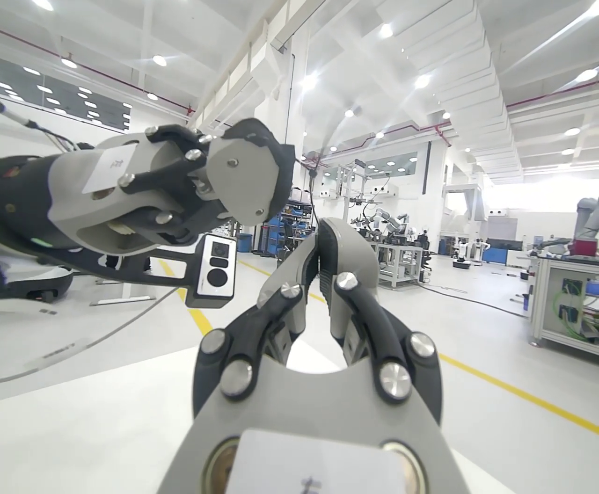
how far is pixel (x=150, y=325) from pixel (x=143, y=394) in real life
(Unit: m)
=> 1.9
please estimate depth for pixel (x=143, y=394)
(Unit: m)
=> 0.4
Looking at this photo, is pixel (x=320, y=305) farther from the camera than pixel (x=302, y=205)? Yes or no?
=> no
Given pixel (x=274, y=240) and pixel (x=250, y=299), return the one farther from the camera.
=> pixel (x=274, y=240)
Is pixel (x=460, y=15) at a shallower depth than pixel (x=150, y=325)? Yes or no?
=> no
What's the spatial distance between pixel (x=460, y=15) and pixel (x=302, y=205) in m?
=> 6.1
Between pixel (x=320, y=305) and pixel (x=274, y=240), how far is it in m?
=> 3.1
